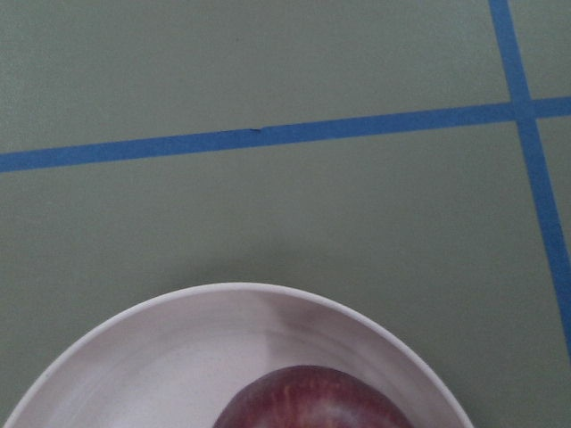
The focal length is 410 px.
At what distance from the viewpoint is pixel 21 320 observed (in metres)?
0.194

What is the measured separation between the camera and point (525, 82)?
0.688 feet

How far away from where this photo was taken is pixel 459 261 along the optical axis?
0.194 metres

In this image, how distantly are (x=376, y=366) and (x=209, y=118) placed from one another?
14.1 cm

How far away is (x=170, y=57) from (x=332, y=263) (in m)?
0.135

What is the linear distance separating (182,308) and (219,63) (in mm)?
126

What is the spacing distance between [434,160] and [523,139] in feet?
0.148

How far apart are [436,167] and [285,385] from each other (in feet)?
0.406

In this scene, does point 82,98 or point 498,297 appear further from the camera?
point 82,98

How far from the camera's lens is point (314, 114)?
8.22 inches

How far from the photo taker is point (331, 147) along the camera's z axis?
0.205m

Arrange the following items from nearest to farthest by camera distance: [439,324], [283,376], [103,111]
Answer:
[283,376], [439,324], [103,111]

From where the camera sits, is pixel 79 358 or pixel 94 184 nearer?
pixel 79 358

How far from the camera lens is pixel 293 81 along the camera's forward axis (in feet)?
0.696

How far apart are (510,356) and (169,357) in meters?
0.151

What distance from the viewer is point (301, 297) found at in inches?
6.49

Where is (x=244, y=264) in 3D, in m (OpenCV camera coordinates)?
(-0.020, 0.023, 0.196)

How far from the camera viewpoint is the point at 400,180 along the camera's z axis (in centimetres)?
20.2

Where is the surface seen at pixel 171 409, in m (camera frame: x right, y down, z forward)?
(-0.049, 0.084, 0.179)

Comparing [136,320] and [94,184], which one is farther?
[94,184]

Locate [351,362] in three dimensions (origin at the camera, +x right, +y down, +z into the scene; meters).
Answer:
(0.028, 0.063, 0.177)

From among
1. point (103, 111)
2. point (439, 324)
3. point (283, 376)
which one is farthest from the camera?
point (103, 111)

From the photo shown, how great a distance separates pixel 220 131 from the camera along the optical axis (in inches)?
8.20
